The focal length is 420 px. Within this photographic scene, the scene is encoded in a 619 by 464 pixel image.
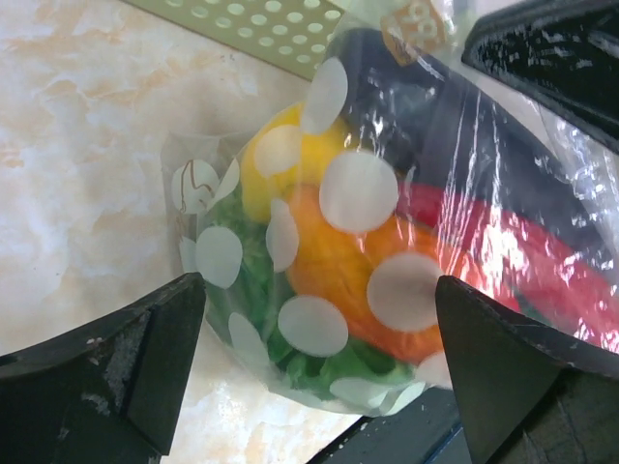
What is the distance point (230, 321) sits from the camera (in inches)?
7.37

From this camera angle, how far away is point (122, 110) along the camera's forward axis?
0.742 feet

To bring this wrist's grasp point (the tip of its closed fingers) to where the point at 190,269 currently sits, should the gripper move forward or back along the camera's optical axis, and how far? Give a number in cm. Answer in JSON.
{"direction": "forward", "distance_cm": 6.3}

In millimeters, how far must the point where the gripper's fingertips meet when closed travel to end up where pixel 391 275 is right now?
27

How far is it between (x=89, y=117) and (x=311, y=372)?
0.169 metres

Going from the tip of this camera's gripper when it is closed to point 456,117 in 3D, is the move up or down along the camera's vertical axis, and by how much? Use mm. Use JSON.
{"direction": "up", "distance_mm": 61}

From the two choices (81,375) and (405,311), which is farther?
(405,311)

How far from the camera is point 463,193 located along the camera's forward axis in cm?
14.9

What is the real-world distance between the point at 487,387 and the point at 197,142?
0.682 feet

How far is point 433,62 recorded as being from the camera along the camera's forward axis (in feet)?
0.494

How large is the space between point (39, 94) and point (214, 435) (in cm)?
19.8

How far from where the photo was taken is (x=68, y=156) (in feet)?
0.678

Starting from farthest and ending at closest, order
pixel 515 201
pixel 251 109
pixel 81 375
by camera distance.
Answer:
pixel 251 109, pixel 515 201, pixel 81 375

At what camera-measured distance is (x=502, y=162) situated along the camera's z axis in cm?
15.1

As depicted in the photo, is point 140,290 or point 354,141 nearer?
point 354,141

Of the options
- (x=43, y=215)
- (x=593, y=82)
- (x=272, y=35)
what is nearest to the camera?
(x=593, y=82)

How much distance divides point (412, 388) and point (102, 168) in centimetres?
18.2

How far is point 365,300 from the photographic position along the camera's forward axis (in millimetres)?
152

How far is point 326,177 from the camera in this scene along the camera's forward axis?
6.01 inches

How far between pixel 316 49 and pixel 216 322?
18.1 cm

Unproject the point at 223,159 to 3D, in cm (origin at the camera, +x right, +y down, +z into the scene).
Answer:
(-5.1, -4.4, 25.0)

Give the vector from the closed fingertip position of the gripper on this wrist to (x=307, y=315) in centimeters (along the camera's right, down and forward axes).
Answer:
(-0.3, 1.3, 1.2)

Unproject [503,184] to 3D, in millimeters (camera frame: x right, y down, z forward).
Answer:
(71, -18, 151)

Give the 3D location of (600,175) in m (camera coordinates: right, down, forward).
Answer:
(0.114, -0.022, 0.160)

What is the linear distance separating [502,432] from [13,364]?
9.8 centimetres

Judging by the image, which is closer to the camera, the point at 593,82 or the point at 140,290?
the point at 593,82

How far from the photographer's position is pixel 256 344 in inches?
6.98
